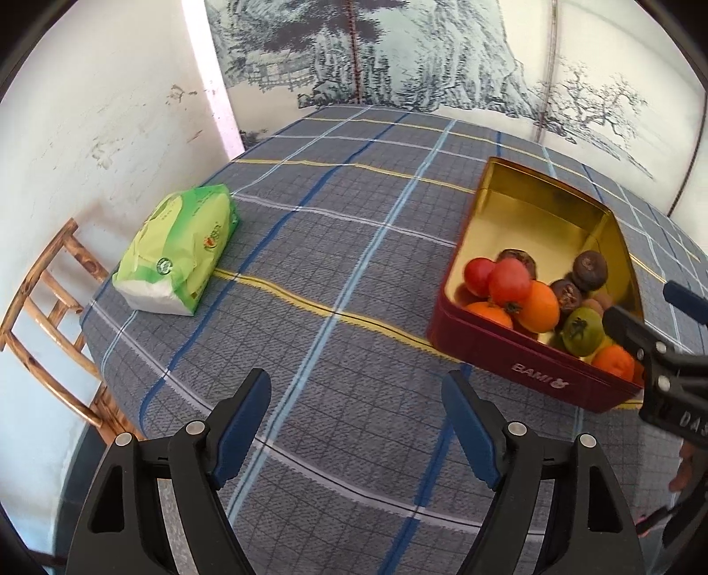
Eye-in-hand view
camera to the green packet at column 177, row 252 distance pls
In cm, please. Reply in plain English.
The green packet at column 177, row 252 sits about 19.6 centimetres away.

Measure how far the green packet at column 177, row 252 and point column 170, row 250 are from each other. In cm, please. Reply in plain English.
Straight line: 0.8 centimetres.

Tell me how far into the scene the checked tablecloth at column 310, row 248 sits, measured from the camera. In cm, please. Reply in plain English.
It's 25.0 centimetres away.

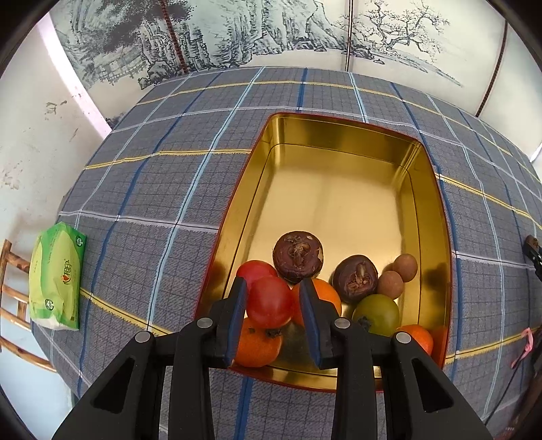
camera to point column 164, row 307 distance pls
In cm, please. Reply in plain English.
Point column 164, row 307 sits about 16.5 centimetres away.

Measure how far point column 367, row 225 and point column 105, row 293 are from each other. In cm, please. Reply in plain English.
Straight line: 29.4 centimetres.

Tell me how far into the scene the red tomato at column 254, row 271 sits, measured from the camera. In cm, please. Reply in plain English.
It's 14.4 centimetres away.

